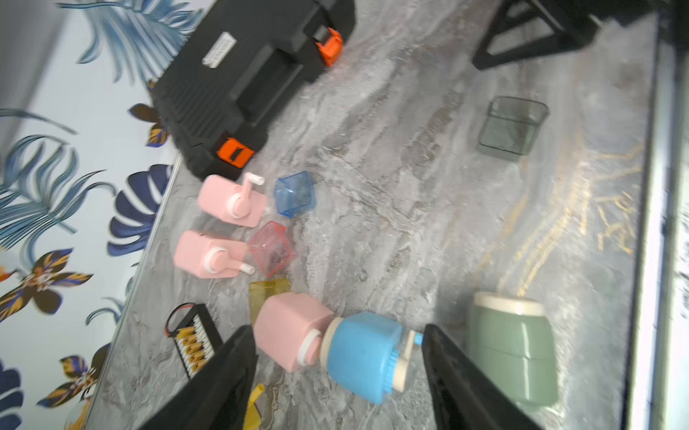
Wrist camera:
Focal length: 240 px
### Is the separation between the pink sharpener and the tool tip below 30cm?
Yes.

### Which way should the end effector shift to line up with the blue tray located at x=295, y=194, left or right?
left

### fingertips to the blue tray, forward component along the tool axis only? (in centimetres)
28.9

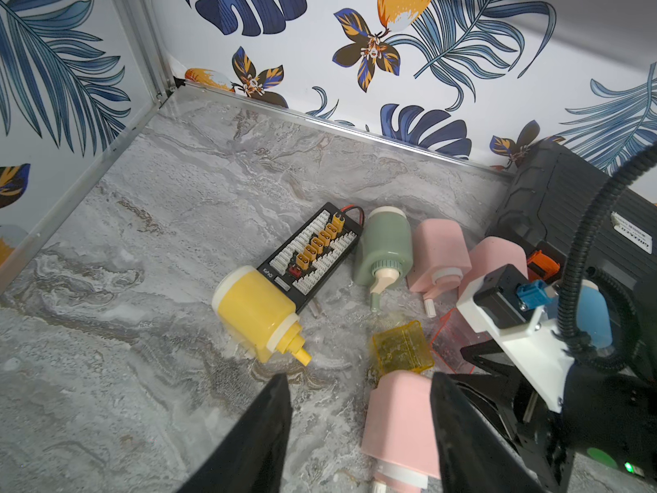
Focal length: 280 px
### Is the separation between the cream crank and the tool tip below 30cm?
Yes.

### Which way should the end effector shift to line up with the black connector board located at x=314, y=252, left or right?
left

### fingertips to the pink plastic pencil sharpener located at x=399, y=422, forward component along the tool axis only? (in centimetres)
6.9

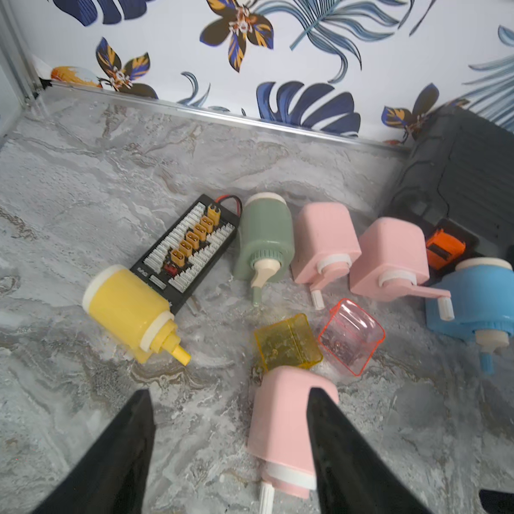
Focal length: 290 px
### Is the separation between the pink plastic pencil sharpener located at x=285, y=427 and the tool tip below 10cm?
No.

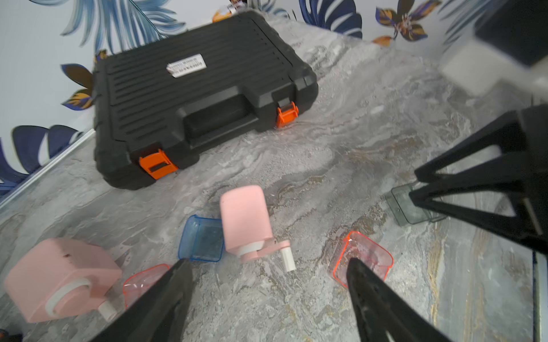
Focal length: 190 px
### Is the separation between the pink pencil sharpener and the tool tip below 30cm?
Yes.

